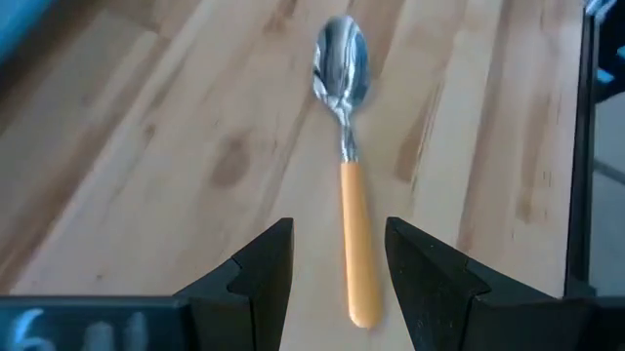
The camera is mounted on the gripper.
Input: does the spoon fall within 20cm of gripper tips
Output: Yep.
